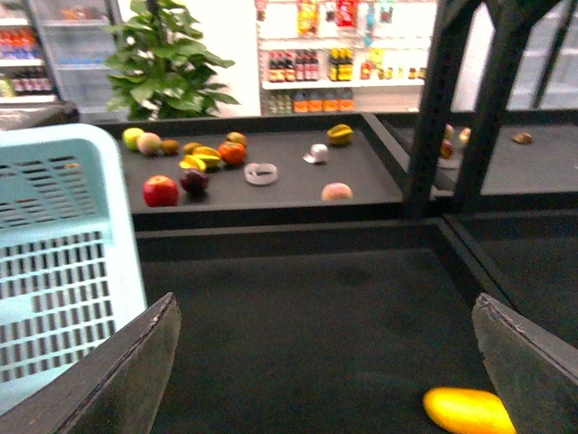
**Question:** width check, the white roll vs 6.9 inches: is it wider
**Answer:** no

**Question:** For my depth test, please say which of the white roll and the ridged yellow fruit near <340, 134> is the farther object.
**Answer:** the ridged yellow fruit

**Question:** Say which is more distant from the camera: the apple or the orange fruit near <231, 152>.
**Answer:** the orange fruit

